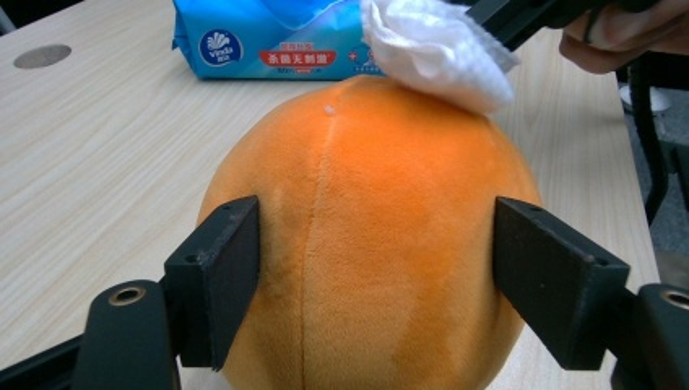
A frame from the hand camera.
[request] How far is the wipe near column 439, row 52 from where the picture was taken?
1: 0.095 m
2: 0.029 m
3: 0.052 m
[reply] 1: 0.095 m
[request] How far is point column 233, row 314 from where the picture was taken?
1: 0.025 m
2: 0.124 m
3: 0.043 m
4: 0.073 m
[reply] 4: 0.073 m
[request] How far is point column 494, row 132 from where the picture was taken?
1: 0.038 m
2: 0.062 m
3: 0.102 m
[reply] 3: 0.102 m
